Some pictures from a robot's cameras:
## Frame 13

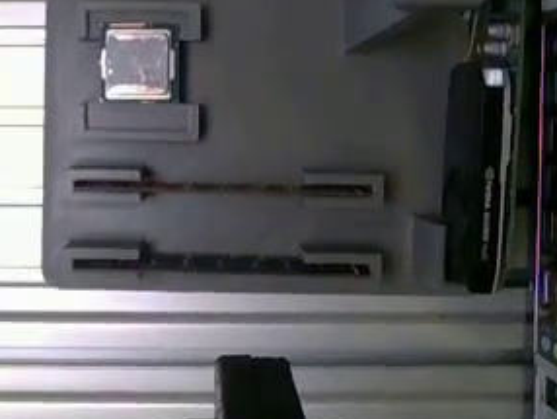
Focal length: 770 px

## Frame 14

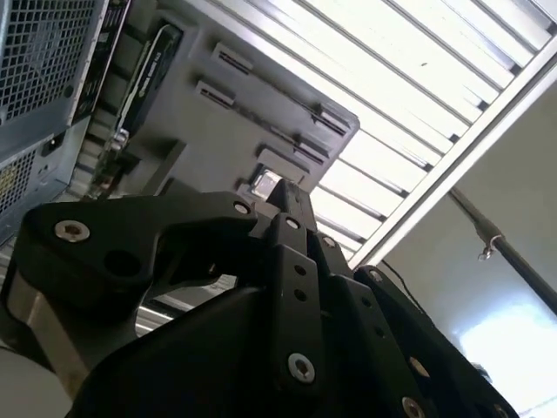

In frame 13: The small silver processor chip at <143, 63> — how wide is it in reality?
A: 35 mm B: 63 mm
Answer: A
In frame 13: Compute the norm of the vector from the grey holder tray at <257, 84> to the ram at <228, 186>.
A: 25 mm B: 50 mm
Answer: B
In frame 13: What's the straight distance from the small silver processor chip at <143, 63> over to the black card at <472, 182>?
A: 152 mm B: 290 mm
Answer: A
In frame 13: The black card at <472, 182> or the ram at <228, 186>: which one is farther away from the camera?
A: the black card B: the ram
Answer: B
